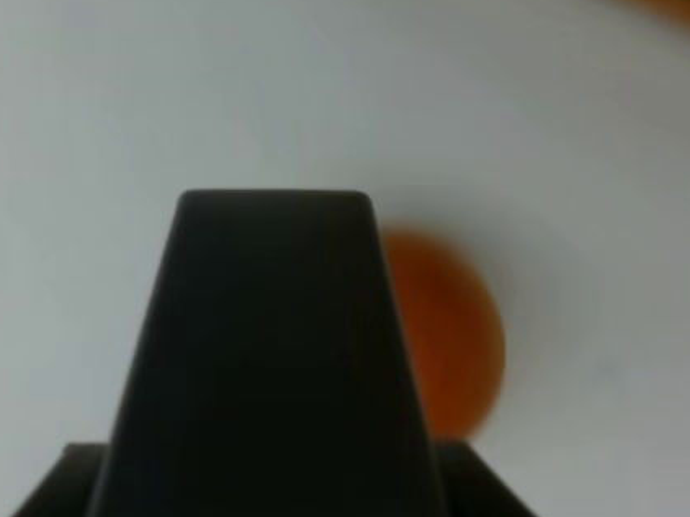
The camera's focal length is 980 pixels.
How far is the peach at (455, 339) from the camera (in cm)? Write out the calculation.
True span ≈ 5.9 cm
Opposite edges: (429, 235), (477, 427)
Apparent span = √((477 - 429)² + (427 - 235)²) = 198 px
Depth = focal length × true span / apparent span = 980 × 5.9 / 198 = 29.2 cm
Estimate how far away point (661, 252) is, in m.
0.32
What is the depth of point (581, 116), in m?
0.32
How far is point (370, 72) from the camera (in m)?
0.32
